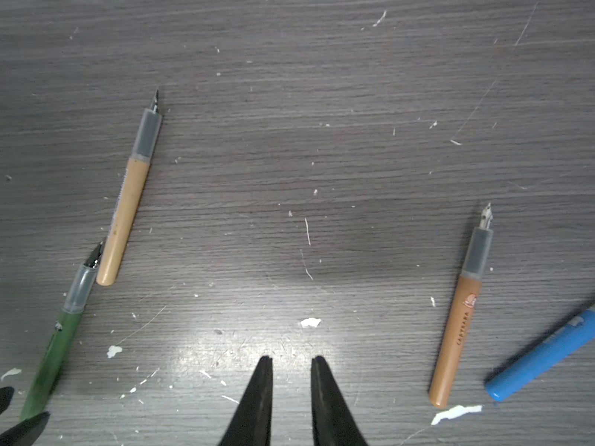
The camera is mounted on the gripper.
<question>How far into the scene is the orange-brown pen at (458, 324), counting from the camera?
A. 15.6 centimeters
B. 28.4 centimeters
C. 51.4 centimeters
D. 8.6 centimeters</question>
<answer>A</answer>
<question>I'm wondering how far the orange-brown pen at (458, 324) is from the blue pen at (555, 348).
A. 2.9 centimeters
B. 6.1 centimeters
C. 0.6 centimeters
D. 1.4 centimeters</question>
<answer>B</answer>
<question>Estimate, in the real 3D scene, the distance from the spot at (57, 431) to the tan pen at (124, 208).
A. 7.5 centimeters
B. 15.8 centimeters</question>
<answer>B</answer>
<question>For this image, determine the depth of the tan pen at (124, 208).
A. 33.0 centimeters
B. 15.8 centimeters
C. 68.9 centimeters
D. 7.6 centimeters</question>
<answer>B</answer>
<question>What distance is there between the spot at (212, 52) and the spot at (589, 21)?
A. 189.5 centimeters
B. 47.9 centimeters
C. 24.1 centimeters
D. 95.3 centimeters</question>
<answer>C</answer>
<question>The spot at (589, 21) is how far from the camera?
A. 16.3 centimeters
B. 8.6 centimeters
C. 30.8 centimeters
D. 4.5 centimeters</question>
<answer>A</answer>
